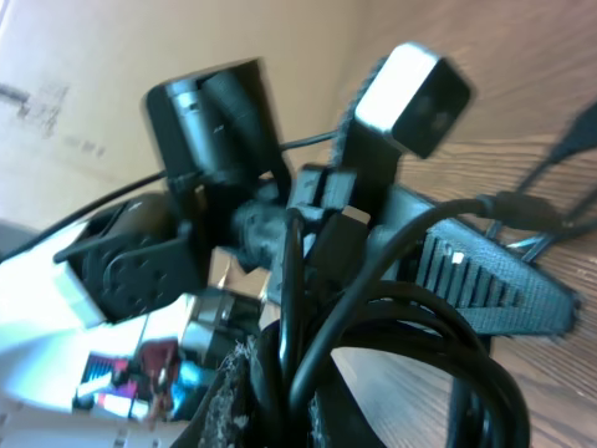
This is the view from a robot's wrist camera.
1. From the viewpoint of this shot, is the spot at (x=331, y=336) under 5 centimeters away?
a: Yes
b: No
b
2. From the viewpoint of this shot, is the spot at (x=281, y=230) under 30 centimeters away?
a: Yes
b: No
a
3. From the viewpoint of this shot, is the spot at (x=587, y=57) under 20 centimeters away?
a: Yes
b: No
b
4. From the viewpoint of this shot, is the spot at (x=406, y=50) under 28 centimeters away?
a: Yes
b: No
a
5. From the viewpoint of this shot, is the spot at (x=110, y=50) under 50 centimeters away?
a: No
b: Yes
a
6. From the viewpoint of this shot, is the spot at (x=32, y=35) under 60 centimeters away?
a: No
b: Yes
a
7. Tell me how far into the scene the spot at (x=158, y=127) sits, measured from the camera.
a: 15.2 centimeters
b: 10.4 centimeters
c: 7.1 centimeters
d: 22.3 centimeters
d
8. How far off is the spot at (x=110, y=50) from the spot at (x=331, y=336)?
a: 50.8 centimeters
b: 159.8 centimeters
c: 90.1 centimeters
c
